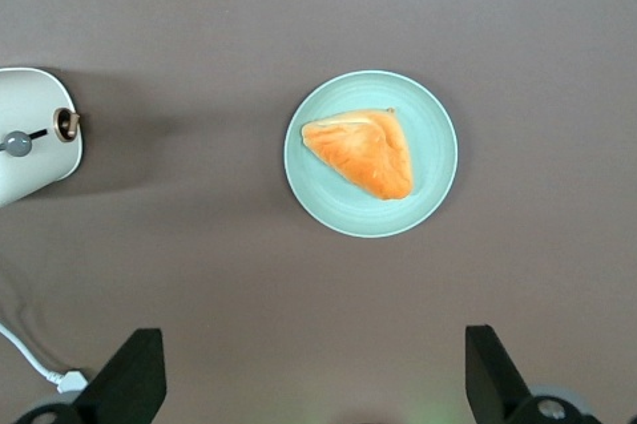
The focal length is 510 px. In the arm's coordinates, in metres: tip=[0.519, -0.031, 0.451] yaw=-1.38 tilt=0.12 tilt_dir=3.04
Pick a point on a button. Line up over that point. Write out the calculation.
Button: pixel (17, 141)
Where the gripper would land: (357, 99)
Offset right in the picture ≈ -0.308 m
Offset up in the picture ≈ -0.013 m
Picture right, in the arm's axes = (cos(yaw), sin(yaw)) = (cos(-1.38), sin(-1.38)) = (0.190, -0.982)
Picture up, in the arm's axes = (-sin(yaw), cos(yaw)) = (0.982, 0.190)
Move = offset right * picture right + offset up * picture up = -0.308 * (0.190, -0.982) + (-0.013) * (0.982, 0.190) = (-0.071, 0.300) m
Target = tip + move = (0.519, -0.031) + (-0.071, 0.300) = (0.448, 0.269) m
Distance to move = sqrt((-0.071)^2 + 0.300^2) = 0.308 m
Lined up already (within 0.02 m)? 0.308 >= 0.02, so no
